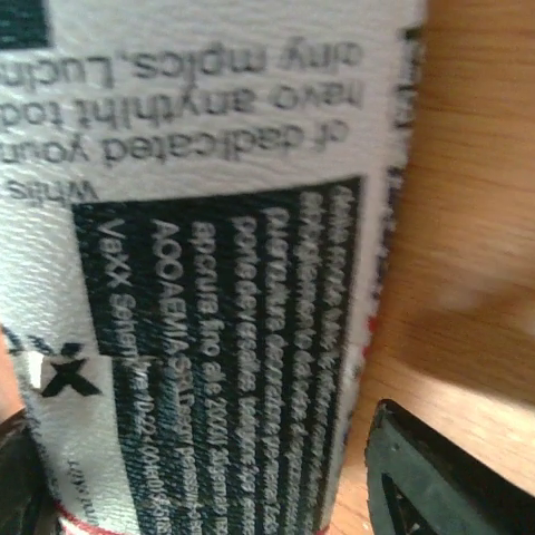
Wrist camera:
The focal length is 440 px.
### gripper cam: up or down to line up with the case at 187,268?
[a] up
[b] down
a

